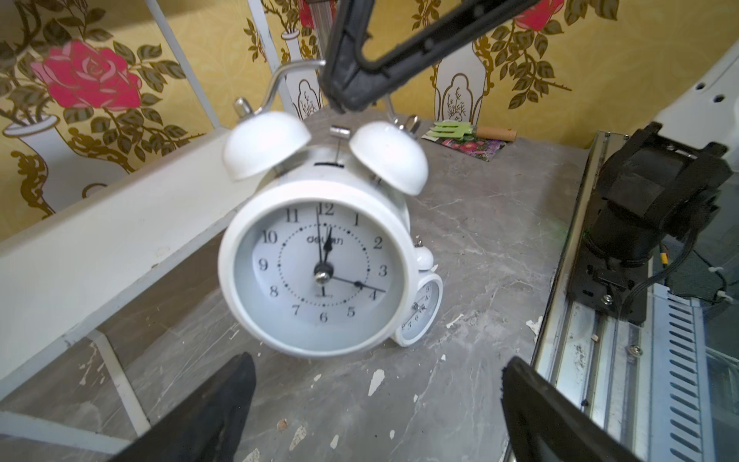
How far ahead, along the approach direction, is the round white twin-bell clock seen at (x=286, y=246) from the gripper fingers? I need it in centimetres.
2.9
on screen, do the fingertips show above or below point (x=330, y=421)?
above
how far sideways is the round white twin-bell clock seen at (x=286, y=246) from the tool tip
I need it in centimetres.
left 3.5
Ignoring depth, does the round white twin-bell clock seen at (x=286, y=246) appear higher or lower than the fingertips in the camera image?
higher
